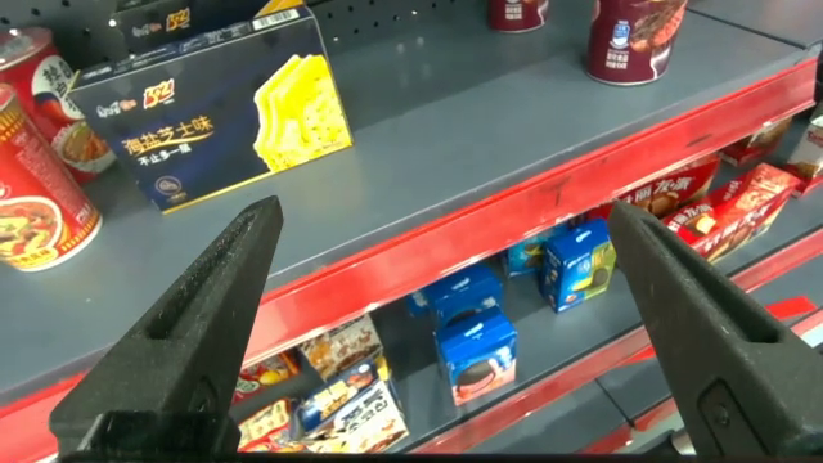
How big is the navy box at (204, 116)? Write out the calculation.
Real span: about 15.7 cm
Edges: (109, 147), (333, 75)
Span in pixels = sqrt((333 - 109)^2 + (147 - 75)^2) = 235 px
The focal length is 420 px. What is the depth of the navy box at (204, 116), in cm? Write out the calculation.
Distance from the camera = focal length * real span / span in pixels = 420 * 15.7 / 235 = 28.1 cm
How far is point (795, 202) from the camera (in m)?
0.748
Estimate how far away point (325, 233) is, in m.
0.287
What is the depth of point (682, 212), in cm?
62.6
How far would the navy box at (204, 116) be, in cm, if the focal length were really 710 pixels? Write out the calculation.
Distance from the camera = focal length * real span / span in pixels = 710 * 15.7 / 235 = 47.4 cm
